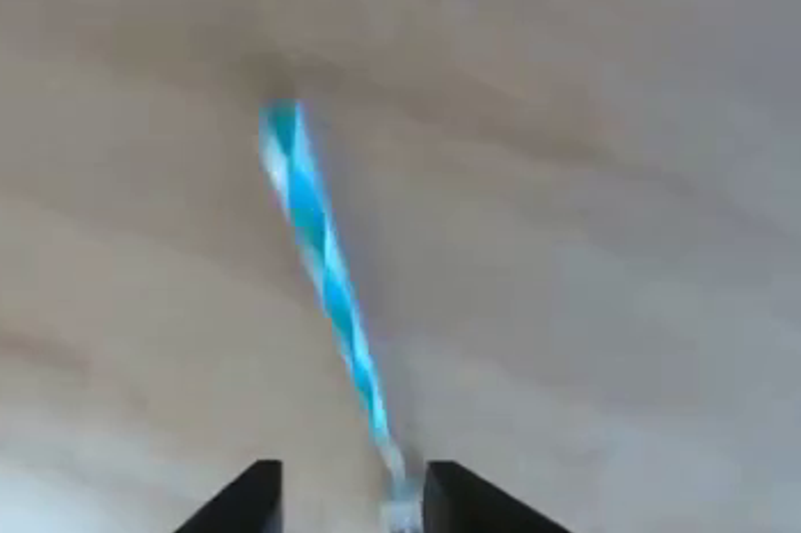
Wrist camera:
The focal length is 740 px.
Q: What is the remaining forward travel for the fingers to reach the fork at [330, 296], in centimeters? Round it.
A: around 11 cm
